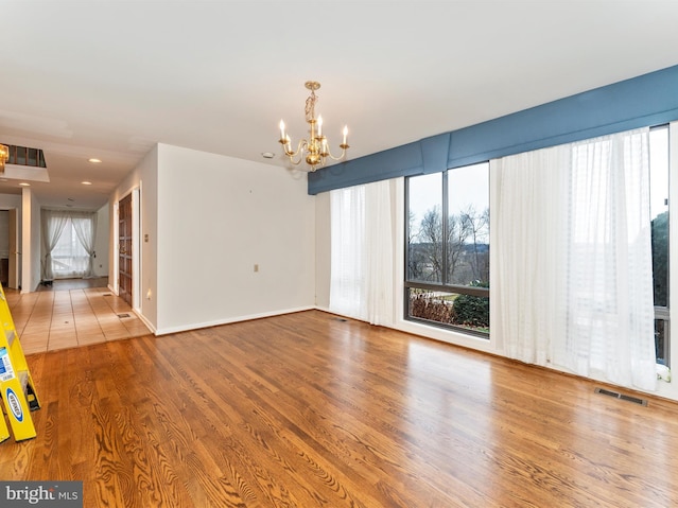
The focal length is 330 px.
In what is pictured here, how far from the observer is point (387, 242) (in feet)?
15.8

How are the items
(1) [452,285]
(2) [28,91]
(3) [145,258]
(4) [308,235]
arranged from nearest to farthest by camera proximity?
(2) [28,91] < (1) [452,285] < (3) [145,258] < (4) [308,235]

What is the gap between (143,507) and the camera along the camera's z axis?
1567 millimetres

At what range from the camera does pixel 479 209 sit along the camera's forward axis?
3.98 meters

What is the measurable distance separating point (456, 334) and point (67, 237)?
13083 mm

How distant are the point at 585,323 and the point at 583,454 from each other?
4.66ft

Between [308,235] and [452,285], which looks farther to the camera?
[308,235]

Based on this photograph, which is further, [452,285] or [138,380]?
[452,285]

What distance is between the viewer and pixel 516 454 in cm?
197

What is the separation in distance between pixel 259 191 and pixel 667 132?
4.90m

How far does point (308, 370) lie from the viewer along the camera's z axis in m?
3.28

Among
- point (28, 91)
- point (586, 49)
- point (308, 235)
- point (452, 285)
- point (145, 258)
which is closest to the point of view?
point (586, 49)

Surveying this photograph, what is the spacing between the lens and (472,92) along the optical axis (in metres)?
2.94

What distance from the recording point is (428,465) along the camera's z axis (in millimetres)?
1884

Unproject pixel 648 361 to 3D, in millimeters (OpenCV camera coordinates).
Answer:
(2550, 882, 2678)

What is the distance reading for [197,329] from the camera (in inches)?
186

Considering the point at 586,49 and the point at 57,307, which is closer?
the point at 586,49

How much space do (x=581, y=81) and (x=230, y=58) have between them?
2.86 m

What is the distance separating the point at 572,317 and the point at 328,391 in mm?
2386

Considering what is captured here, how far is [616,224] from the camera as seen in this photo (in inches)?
110

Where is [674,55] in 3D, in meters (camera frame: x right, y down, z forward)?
(2.44, -1.44, 2.36)

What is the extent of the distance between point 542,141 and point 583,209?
0.77 m

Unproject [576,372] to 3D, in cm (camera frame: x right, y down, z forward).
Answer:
(223, 111, 305)
